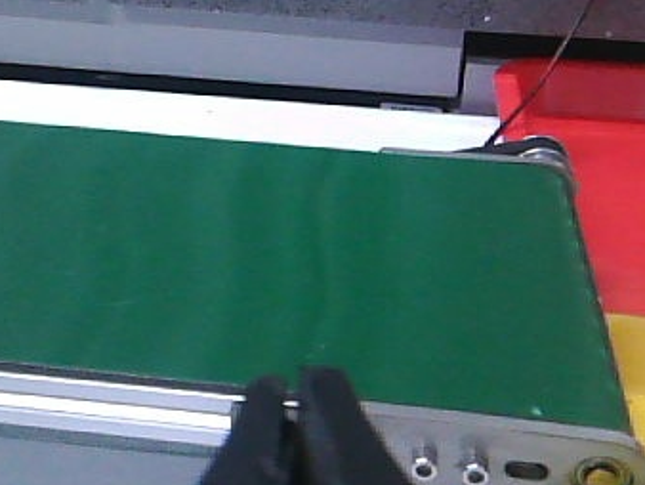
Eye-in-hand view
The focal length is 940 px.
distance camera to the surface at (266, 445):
9.4 centimeters
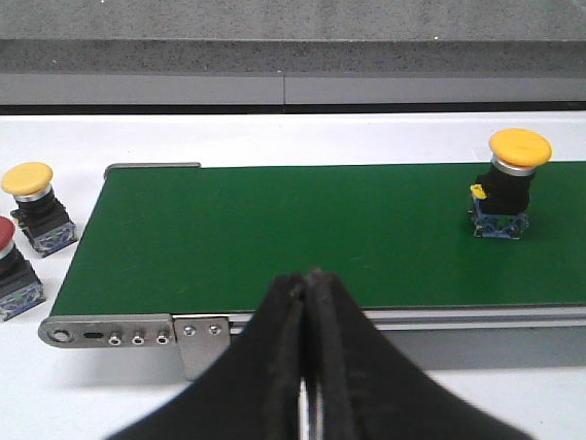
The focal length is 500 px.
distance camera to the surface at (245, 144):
56.8 centimeters
